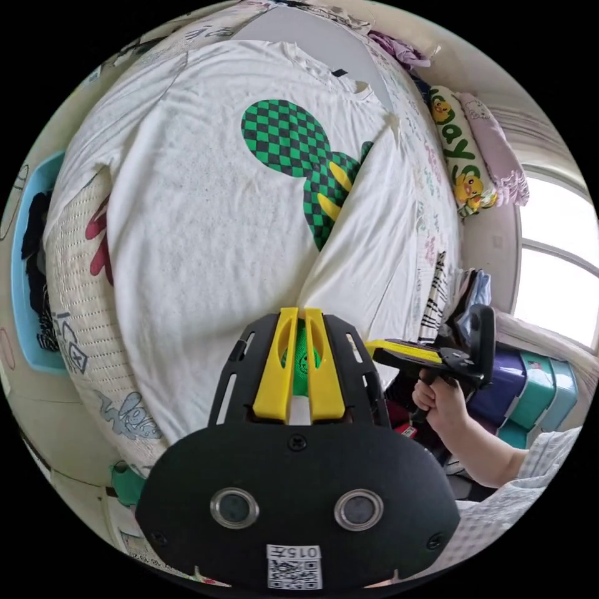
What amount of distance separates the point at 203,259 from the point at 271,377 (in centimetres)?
10.4

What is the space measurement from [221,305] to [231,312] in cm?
1.2

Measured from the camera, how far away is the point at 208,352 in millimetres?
137

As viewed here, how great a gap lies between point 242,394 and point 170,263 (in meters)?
0.11

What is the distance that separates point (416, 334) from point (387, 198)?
42.6cm

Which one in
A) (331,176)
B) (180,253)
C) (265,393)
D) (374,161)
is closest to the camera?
(265,393)

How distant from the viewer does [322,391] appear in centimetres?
6.8

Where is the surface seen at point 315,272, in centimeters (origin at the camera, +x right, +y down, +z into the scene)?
(1.2, -3.3, 17.3)

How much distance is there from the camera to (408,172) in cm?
29.2

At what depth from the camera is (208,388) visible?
0.458 ft

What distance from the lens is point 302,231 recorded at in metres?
0.17

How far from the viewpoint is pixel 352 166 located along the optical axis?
0.619 ft

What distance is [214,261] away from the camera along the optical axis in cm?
12.7

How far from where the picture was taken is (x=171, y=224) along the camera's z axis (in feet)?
0.33

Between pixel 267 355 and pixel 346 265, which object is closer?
pixel 267 355

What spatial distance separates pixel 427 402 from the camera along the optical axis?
0.19m

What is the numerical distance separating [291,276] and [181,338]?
115 millimetres

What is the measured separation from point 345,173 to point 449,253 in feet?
2.58

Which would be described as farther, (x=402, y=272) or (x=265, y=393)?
(x=402, y=272)

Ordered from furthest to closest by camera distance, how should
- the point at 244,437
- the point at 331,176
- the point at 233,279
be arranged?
the point at 331,176 → the point at 233,279 → the point at 244,437

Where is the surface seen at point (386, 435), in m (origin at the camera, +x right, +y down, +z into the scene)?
(0.028, 0.044, 0.046)

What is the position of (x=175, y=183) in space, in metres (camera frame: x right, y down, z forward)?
(-0.098, -0.093, 0.092)

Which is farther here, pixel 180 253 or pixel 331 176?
pixel 331 176
